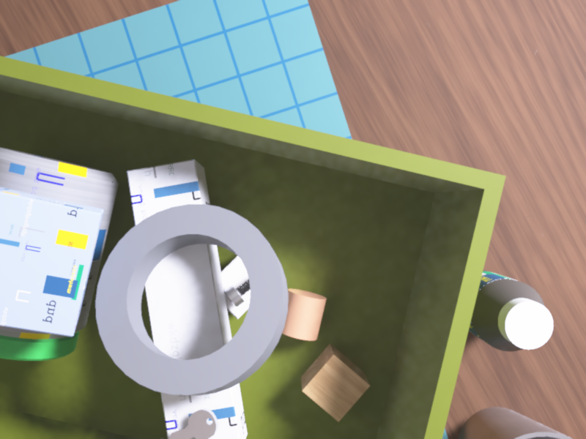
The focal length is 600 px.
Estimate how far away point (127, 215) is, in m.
0.466
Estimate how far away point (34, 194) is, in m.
0.375
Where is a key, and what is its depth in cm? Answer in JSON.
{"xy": [198, 426], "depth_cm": 38.4}
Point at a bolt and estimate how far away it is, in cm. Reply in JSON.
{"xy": [237, 293], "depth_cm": 42.1}
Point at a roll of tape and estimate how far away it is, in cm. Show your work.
Pixel: (135, 273)
Edge pixels: (96, 295), (287, 303)
Size in the image = sqrt((287 - 96)^2 + (303 - 295)^2) = 191 px
True size: about 11.7 cm
Distance from the camera = focal length * true size / size in the image = 600 * 11.7 / 191 = 36.8 cm
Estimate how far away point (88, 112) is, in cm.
46.4
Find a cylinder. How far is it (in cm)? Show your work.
Pixel: (304, 314)
Edge pixels: (296, 338), (307, 291)
Size in the image = sqrt((307 - 296)^2 + (338 - 291)^2) = 48 px
True size: about 3.5 cm
Distance from the camera = focal length * true size / size in the image = 600 * 3.5 / 48 = 43.8 cm
